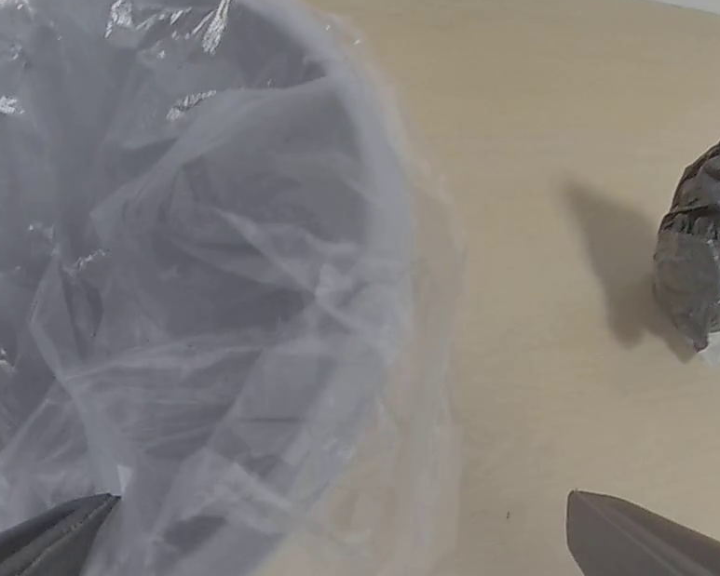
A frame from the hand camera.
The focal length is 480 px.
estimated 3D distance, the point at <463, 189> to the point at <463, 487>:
24.1cm
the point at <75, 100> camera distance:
16.2cm
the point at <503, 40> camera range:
49.3cm
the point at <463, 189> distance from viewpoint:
41.1cm
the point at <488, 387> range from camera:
34.6cm
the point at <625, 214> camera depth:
41.5cm
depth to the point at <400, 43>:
47.8cm
